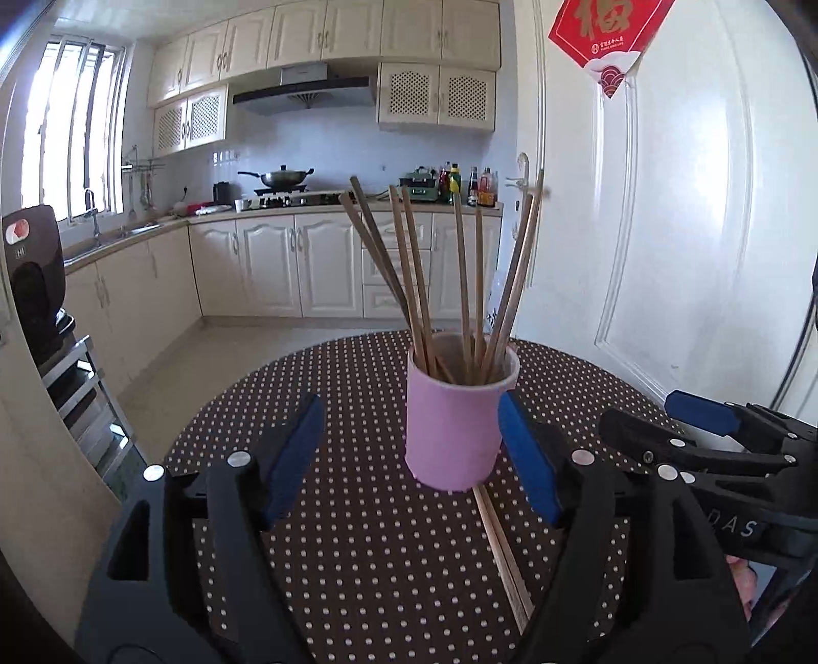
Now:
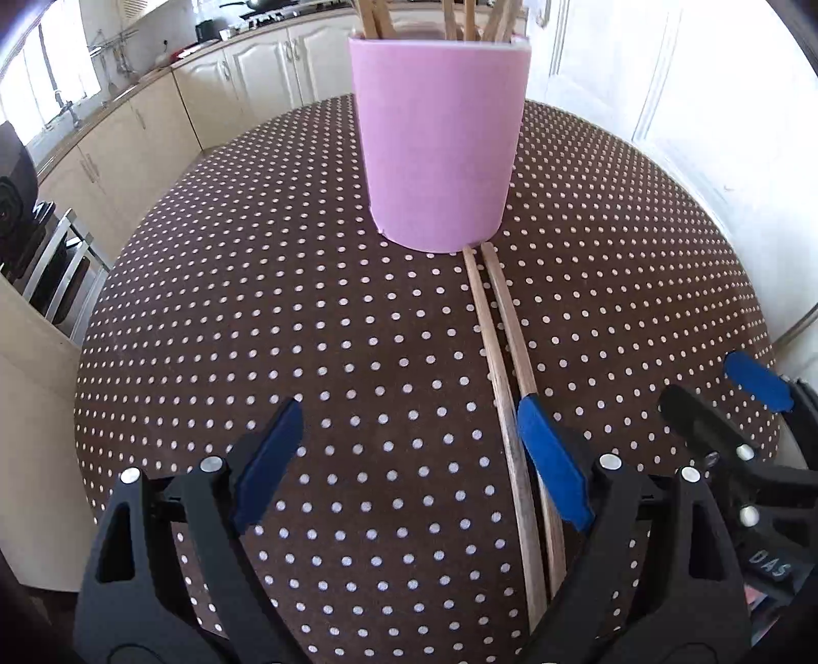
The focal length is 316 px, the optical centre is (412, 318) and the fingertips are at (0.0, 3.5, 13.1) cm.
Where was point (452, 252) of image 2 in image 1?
[464, 490]
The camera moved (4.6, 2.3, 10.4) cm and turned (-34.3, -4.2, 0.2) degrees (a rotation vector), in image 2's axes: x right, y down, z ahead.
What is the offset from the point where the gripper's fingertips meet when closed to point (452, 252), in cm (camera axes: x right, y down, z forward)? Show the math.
Match in image 1: (464, 490)
Lens distortion: too large to triangulate
Depth: about 16.4 cm
Right of the camera = (x - centre x) * depth / focal length = (452 - 412) * 16.4 / 316 = 2.1 cm
Down from the camera = (y - centre y) * depth / focal length = (252 - 318) * 16.4 / 316 = -3.4 cm
Offset = (right, down, depth) - fingertips = (2.1, -3.4, 16.4) - (0.0, 3.5, 13.1) = (2.1, -6.9, 3.3) cm
Is that point where the fingertips would close? no
